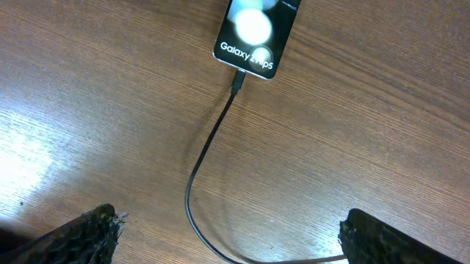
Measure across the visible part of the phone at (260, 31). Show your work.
Actual size ≈ 7.0 cm
Edge pixels: (224, 19), (286, 40)
Size in pixels = √((286 - 224)² + (40 - 19)²) = 65 px
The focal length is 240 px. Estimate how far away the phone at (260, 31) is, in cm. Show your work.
Depth = focal length · actual size / size in pixels = 240 · 7.0 / 65 = 25.8 cm
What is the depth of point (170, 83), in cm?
26.8
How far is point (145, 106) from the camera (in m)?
0.27
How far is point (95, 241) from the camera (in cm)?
8.0
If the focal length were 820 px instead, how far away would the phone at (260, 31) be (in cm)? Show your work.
Depth = focal length · actual size / size in pixels = 820 · 7.0 / 65 = 88.3 cm
